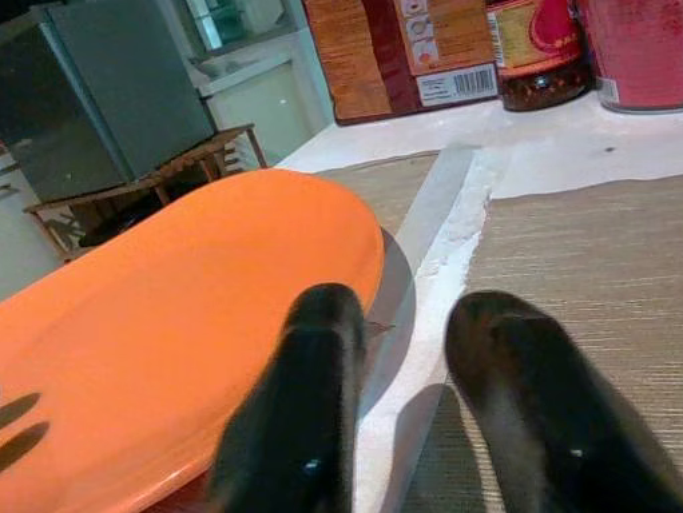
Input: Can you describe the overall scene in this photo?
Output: Two dark gripper fingers reach over a tabletop with an orange plate on the left and a woven, brownish-grey surface on the right. A brown box, a jar with a red and yellow label and a pinkish-red container stand at the back of the table. Farther away, a large dark grey box-shaped object rests on a wooden stand.
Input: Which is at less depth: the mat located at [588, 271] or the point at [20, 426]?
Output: the mat located at [588, 271]
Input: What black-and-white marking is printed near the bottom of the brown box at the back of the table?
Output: A barcode
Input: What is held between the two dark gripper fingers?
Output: Nothing
